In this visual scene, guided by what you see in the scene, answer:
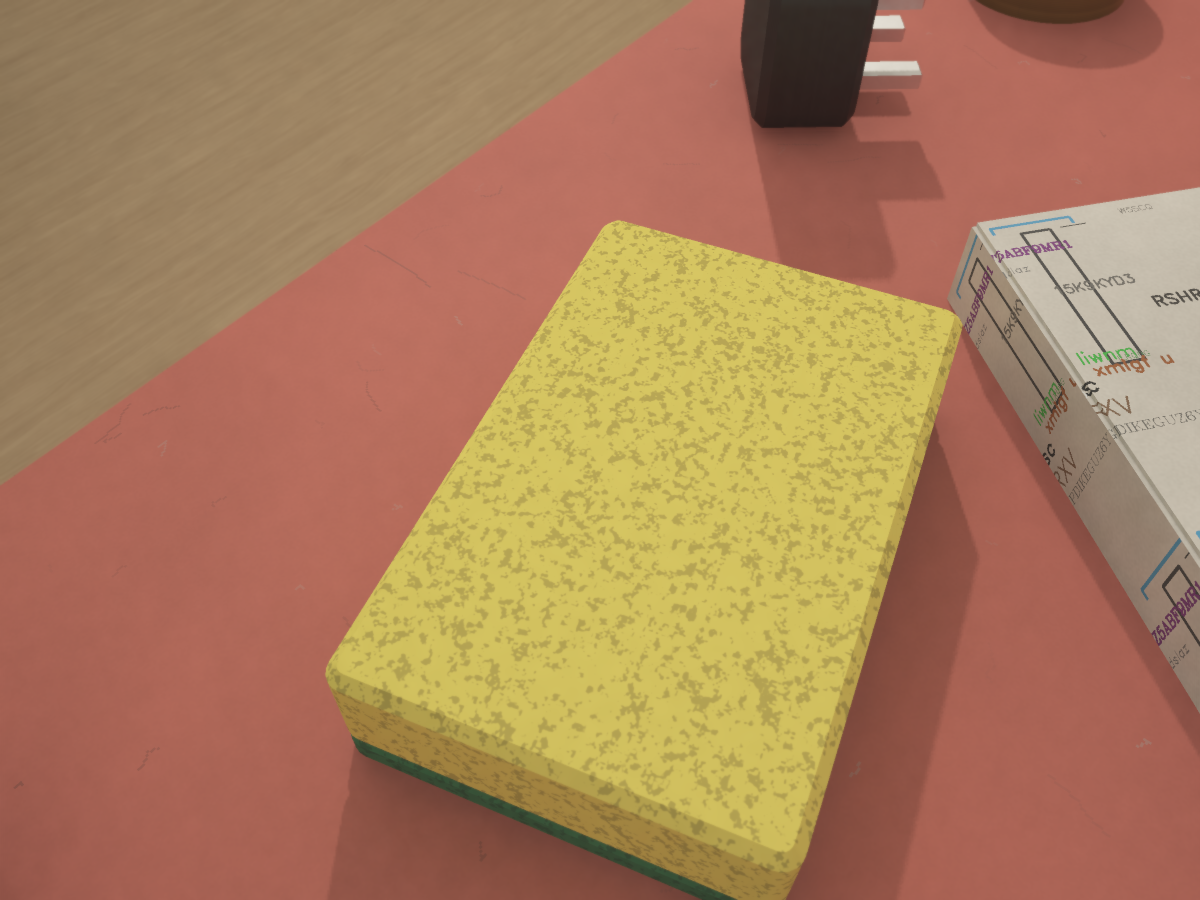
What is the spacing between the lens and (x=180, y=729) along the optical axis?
0.606 ft

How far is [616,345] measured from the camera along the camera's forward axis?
0.664ft

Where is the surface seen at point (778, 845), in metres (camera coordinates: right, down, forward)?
(0.024, 0.053, 0.145)

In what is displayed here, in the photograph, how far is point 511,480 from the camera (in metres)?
0.183

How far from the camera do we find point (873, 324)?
0.206 m

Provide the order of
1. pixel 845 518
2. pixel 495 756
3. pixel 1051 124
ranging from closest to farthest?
pixel 495 756 < pixel 845 518 < pixel 1051 124

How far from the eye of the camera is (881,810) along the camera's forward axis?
176 mm

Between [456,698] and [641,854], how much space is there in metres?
0.036

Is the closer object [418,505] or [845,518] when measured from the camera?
[845,518]

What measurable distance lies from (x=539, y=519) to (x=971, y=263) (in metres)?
0.119

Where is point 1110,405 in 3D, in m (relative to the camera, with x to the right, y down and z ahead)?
(0.094, -0.008, 0.200)

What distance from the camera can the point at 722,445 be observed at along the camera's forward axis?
18.8 centimetres

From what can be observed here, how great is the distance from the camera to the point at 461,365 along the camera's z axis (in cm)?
23.6

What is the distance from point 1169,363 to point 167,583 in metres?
0.194

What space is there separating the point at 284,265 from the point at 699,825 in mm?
1547

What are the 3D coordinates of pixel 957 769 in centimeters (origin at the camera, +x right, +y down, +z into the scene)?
(5.9, 5.3, 18.0)

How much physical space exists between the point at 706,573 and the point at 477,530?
0.038m

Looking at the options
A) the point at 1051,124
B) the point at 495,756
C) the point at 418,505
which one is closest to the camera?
the point at 495,756

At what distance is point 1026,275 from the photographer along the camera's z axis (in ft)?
0.728

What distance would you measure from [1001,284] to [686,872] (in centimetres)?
13.6

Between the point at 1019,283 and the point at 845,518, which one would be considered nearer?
the point at 845,518

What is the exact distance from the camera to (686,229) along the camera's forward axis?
264mm
